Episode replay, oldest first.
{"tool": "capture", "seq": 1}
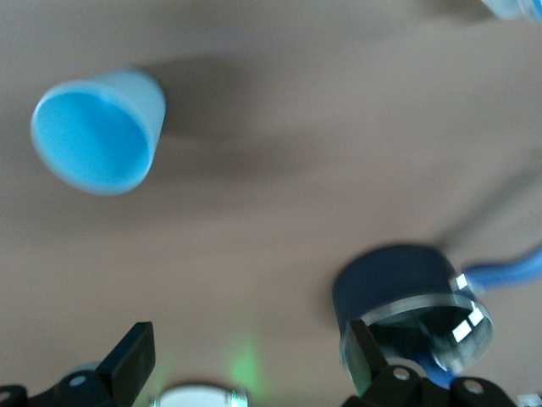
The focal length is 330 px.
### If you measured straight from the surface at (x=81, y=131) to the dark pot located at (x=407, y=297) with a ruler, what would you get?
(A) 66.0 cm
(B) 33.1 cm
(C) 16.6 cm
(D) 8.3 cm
B

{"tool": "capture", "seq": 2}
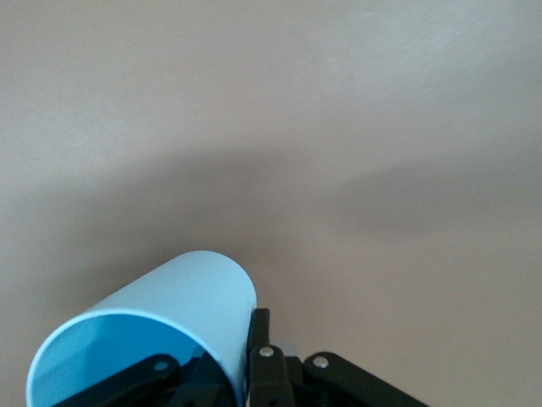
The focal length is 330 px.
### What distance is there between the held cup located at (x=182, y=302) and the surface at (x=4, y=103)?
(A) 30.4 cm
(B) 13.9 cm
A

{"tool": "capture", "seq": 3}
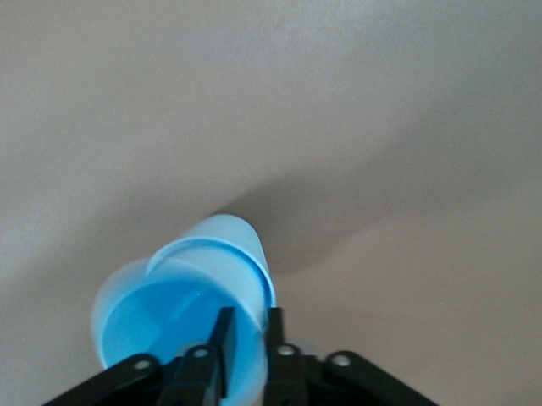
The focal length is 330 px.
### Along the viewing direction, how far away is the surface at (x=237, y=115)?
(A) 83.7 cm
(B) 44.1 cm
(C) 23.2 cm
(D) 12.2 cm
C

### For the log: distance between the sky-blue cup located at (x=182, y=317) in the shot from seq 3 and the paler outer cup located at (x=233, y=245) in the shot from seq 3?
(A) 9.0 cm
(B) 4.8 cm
B

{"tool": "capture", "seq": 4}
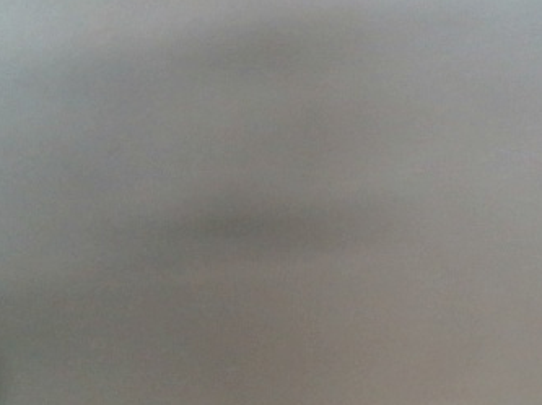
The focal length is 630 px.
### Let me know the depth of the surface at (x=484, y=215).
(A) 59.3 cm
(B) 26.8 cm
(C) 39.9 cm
C

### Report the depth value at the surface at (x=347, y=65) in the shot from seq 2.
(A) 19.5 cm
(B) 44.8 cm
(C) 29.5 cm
C

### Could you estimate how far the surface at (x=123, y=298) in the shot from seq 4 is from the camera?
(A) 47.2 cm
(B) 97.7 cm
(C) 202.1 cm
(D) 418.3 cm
A

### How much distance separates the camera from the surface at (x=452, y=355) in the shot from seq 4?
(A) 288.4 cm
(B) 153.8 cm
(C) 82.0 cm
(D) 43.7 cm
D

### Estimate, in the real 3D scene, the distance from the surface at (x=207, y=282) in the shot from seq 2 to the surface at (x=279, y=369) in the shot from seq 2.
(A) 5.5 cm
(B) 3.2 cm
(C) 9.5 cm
A

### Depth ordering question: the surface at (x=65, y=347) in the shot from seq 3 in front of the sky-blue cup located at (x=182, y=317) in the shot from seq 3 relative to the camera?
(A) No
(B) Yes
A

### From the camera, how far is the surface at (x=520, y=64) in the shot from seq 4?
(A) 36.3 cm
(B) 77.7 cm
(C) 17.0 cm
A

